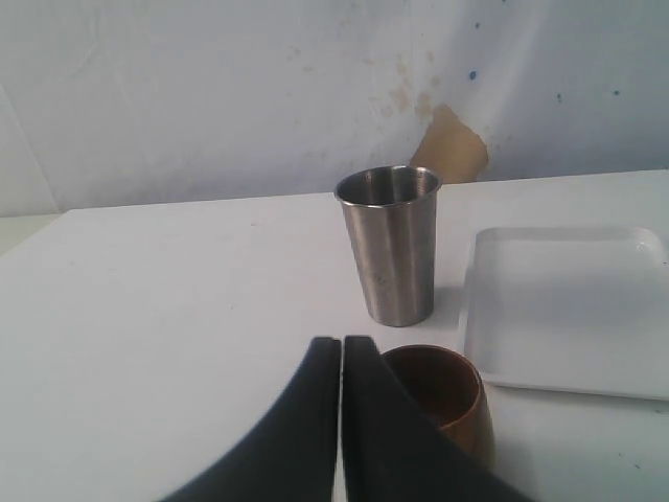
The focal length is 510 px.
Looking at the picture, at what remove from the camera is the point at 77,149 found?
818 mm

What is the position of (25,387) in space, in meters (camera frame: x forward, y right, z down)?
(0.427, -0.252, 0.131)

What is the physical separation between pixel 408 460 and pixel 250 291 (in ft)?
1.505

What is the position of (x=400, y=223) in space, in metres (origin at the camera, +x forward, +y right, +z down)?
(0.371, 0.049, -0.004)

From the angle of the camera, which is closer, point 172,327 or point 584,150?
point 172,327

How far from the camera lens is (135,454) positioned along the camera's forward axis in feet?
1.142

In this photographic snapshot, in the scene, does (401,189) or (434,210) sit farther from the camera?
(401,189)

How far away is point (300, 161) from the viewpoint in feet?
2.584

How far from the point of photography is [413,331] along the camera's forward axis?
0.424 metres

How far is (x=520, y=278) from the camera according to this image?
1.545ft

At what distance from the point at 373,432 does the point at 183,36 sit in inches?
28.94

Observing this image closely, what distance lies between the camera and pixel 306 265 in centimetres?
55.0

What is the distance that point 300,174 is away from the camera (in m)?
0.798

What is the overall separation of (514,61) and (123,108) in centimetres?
56.1

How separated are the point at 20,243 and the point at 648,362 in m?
0.758

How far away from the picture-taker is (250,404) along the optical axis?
0.375 metres

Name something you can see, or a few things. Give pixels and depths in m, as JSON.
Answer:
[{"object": "brown cup", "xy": [444, 397], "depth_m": 0.294}, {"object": "tray", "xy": [570, 307], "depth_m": 0.423}, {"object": "tumbler", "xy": [389, 246], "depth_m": 0.383}]

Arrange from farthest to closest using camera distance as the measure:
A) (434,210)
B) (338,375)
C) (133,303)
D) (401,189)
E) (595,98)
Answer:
(595,98)
(133,303)
(401,189)
(434,210)
(338,375)
